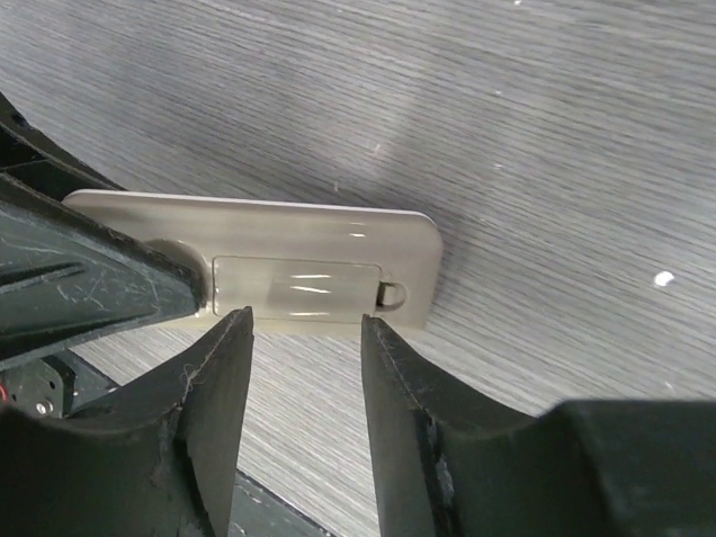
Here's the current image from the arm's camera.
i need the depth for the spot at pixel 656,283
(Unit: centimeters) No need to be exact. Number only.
16
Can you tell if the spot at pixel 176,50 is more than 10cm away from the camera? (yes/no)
yes
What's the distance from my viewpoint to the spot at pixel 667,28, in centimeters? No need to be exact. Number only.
14
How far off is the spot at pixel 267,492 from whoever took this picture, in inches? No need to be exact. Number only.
10
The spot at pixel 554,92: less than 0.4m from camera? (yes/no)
yes
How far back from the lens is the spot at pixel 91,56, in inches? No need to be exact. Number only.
9
